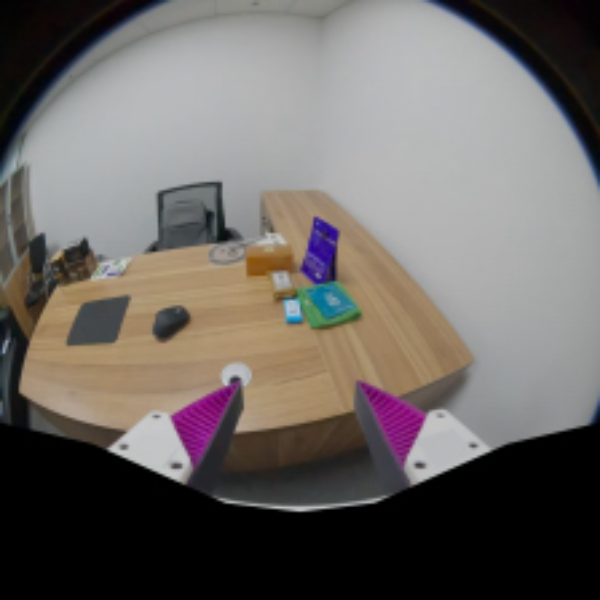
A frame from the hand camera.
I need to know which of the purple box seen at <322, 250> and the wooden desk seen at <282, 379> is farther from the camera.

the purple box

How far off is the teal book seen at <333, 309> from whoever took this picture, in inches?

roughly 24.8 in

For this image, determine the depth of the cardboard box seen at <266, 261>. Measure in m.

roughly 0.739 m

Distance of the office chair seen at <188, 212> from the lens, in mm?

roughly 1149 mm

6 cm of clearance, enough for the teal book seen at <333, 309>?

no

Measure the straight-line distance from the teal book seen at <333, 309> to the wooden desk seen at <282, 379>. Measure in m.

roughly 0.238 m

